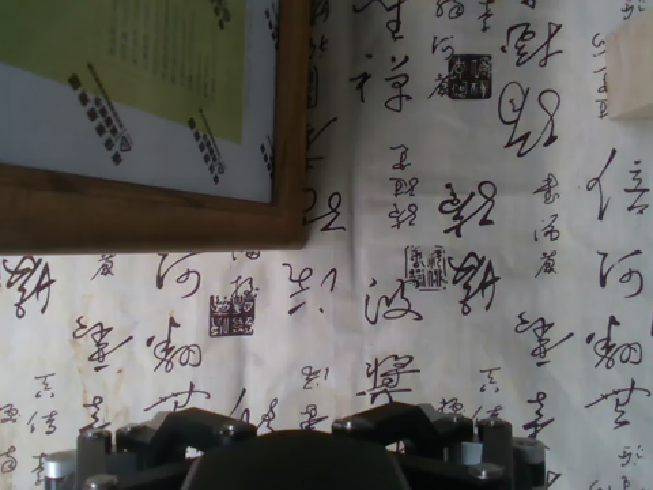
What's the straight distance from pixel (319,106) over to pixel (427,159), in centimeters? No need to be exact. Tell me briefly.
Roughly 8 centimetres.
Pixel (484,53) is how far from the camera, in centimeters? No need to be exact. Tell me briefly.
Looks like 43 centimetres.
Less than 20 centimetres from the camera: is that where pixel (22,445) is?
No.
Pixel (494,289) closer than 19 centimetres to the lens?
No.
Pixel (427,159) or pixel (123,105), farther from camera? Tell me briefly.
Pixel (427,159), by depth.
how far away is pixel (509,187) from the camera in this shot
Use centimeters. No need to be exact. Tell me briefly.
Looks like 43 centimetres.
Tell me the distance from the viewpoint to pixel (319,106). Use centimeters. No need to be exact. Tell me briefly.
Depth: 42 centimetres.
